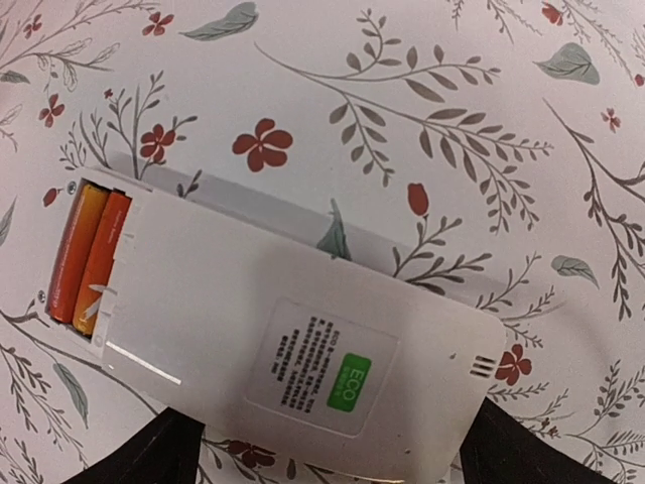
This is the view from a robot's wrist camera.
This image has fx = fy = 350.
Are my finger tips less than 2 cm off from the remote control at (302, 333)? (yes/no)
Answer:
no
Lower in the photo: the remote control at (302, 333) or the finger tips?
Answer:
the finger tips
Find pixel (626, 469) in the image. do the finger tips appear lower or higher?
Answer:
higher
